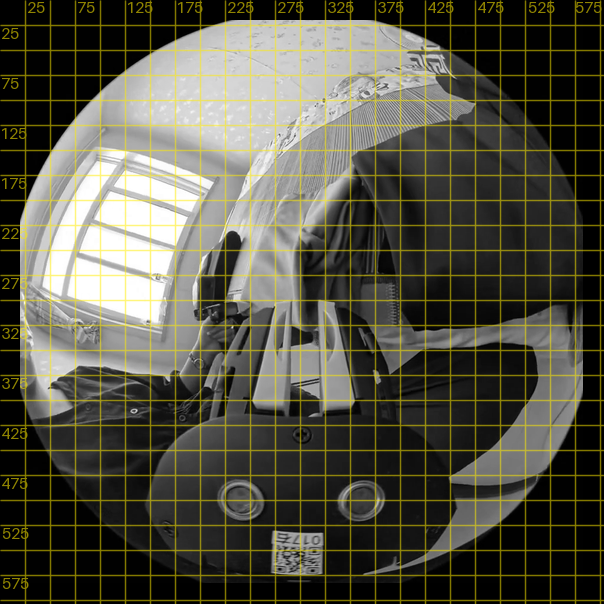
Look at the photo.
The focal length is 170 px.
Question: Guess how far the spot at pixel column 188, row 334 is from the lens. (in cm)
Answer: 168.1

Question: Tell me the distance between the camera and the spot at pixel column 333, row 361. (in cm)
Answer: 7.5

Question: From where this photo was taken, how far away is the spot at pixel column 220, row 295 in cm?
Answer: 81.5

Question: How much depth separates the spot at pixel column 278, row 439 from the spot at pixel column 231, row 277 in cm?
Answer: 79.8

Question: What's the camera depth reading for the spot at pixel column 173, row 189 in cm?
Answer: 153.5

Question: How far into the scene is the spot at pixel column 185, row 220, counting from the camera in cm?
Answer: 169.3

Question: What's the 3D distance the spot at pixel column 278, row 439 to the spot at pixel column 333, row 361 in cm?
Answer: 4.3

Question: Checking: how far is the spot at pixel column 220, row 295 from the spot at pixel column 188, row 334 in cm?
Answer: 133.2

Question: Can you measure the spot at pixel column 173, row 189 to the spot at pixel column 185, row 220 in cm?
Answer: 55.7

